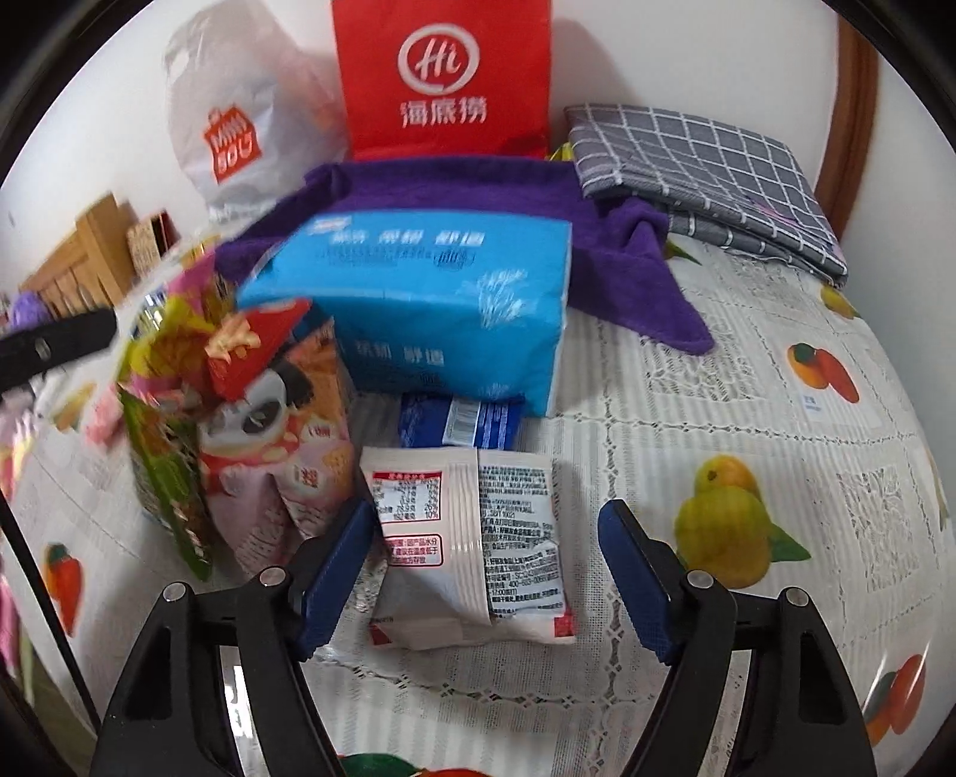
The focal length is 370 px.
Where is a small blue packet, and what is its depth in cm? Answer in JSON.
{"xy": [429, 422], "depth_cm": 14.4}
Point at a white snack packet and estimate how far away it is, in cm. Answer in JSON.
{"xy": [469, 529], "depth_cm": 10.0}
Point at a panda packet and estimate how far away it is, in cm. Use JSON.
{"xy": [276, 454], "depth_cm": 10.1}
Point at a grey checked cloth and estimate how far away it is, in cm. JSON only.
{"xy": [732, 187], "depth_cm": 27.4}
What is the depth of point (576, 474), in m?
0.14
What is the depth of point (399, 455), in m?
0.12
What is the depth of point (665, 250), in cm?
25.5
